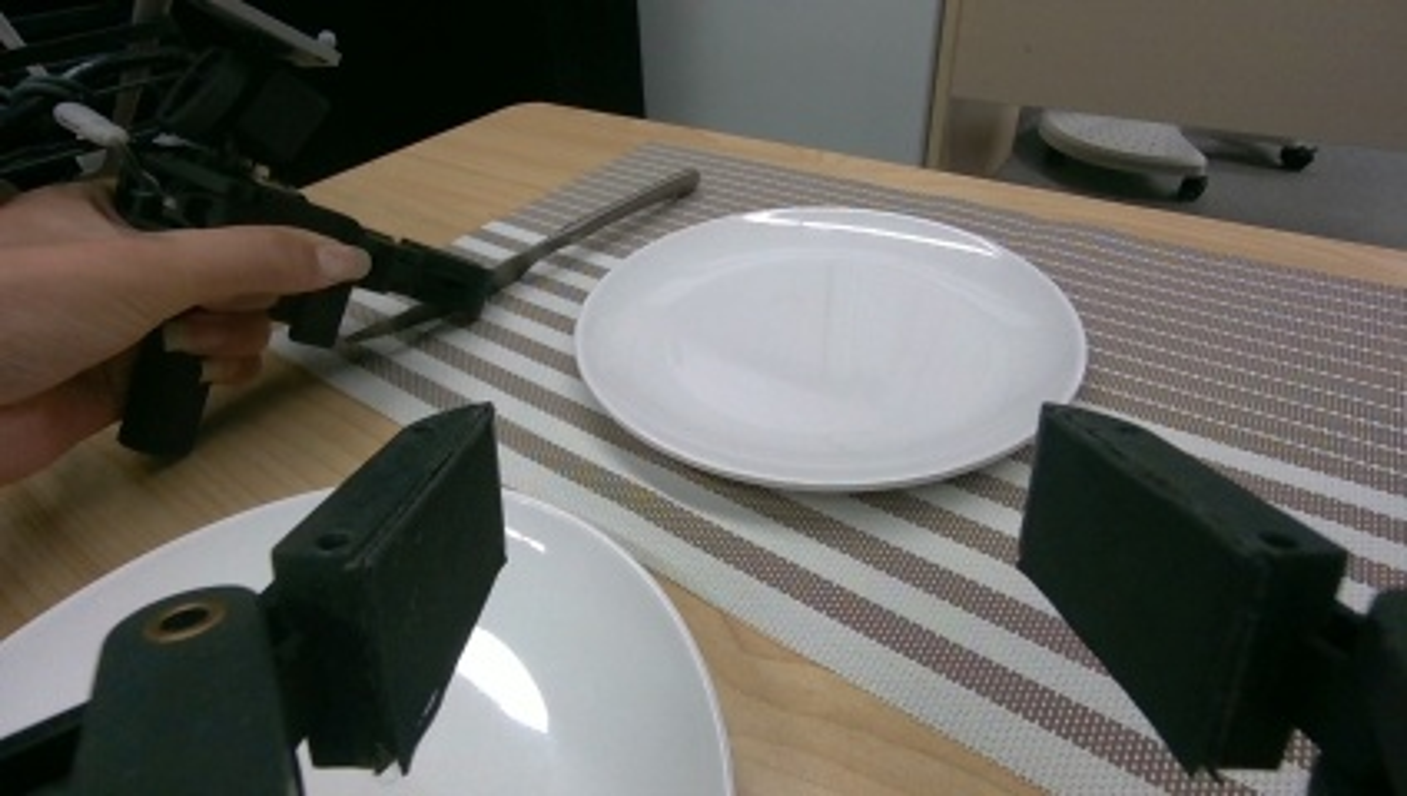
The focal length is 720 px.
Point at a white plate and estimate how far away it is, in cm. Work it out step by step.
Pixel: (827, 346)
Endpoints: (579, 349), (1083, 349)
Apparent size = 1083 - 579 = 504 px
Real size ≈ 19.2 cm
Distance = focal length × real size / apparent size = 720 × 19.2 / 504 = 27.4 cm
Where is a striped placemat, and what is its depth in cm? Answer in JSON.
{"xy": [1249, 353], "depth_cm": 28.7}
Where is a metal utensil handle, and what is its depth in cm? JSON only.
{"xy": [675, 187], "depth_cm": 43.5}
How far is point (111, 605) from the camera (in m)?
0.20
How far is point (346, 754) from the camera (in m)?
0.07
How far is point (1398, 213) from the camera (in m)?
1.55
